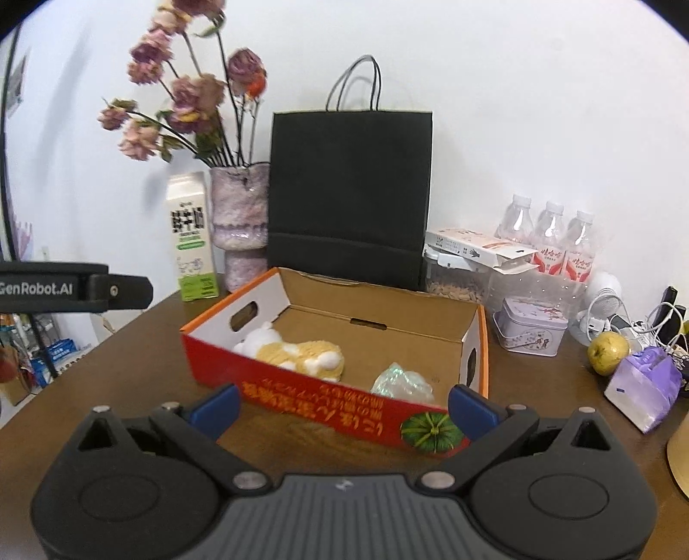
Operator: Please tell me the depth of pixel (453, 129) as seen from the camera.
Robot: I'd say 44.5 cm.
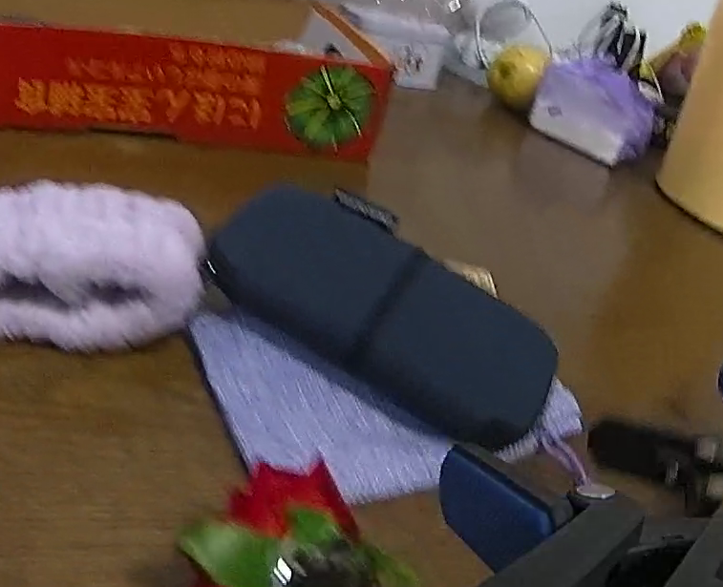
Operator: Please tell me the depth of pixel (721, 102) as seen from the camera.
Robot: I'd say 54.5 cm.
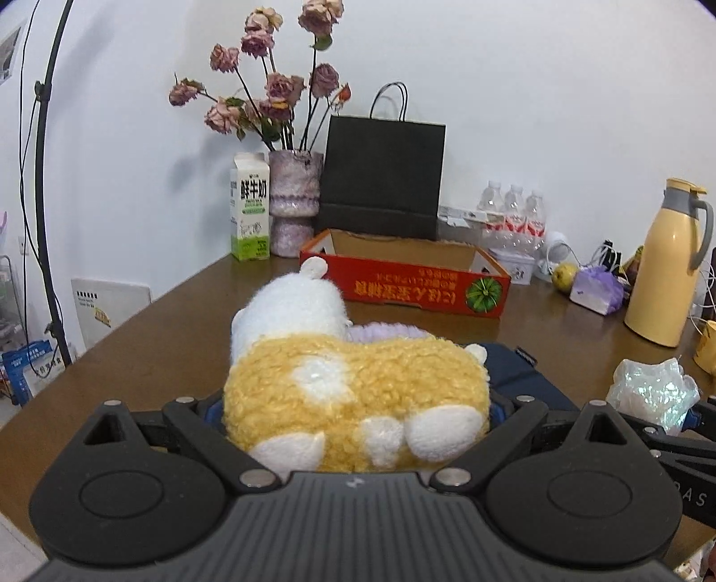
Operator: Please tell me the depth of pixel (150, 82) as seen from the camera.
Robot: I'd say 68.8 cm.
